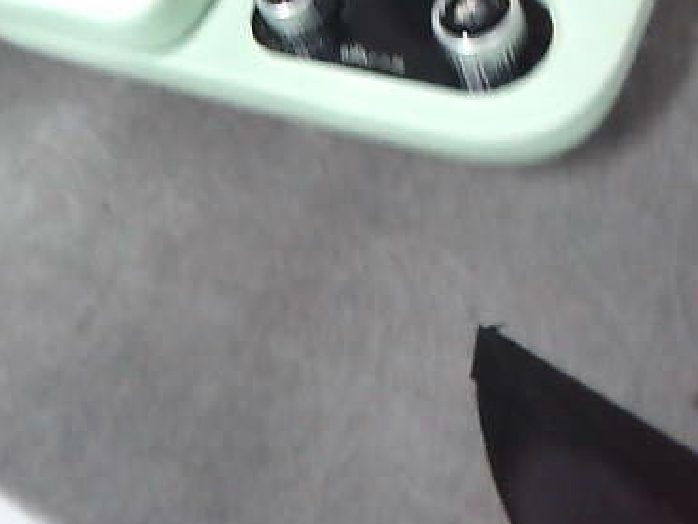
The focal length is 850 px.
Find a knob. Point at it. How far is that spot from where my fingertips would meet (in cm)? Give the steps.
Where the fingertips would meet: at (230, 360), depth ~ 12.3 cm
Knob: at (479, 21), depth ~ 32.4 cm
Ahead = object depth - fingertip depth = 32.4 - 12.3 = 20.1 cm
Right of the fingertips ~ 9.6 cm
Down from the fingertips ~ -8.1 cm
Straight-line distance = sqrt(ahead**2 + right**2 + down**2) = sqrt(20.1**2 + 9.6**2 + (-8.1)**2) = 23.7 cm
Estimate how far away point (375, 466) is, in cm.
33.7
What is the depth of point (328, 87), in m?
0.364
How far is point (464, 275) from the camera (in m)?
0.357
